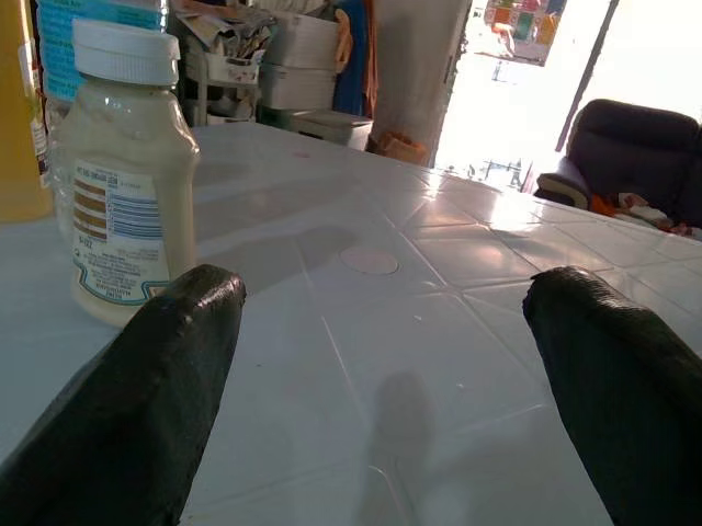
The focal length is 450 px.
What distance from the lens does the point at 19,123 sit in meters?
0.28

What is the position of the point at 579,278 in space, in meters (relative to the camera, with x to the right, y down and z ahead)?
(0.047, 0.004, 0.089)

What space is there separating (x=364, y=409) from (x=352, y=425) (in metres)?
0.01

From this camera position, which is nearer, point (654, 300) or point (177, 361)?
point (177, 361)

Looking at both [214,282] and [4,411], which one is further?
[4,411]

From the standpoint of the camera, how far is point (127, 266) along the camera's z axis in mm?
195

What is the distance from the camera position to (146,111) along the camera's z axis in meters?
0.17

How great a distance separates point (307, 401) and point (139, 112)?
0.465 ft

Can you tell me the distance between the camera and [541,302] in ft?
0.32

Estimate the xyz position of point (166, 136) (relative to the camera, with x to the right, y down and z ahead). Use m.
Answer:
(-0.075, -0.049, 0.179)

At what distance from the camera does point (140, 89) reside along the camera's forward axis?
17.1 cm

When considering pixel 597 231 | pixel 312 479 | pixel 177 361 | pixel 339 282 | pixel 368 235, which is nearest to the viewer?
pixel 177 361

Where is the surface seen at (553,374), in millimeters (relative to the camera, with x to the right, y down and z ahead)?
(42, 24, 91)

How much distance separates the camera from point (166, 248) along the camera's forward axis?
0.20 m

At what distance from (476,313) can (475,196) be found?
1.046 feet

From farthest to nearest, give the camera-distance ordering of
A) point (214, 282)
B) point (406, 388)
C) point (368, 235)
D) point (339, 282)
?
point (368, 235) → point (339, 282) → point (406, 388) → point (214, 282)

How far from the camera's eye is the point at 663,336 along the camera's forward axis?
0.07 meters

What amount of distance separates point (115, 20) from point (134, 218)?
11.0 cm

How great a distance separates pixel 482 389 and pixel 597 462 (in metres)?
0.16

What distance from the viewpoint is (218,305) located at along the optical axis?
3.36 inches

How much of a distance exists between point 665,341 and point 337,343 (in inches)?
7.45

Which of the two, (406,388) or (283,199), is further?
(283,199)

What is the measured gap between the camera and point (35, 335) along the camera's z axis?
21.0 cm
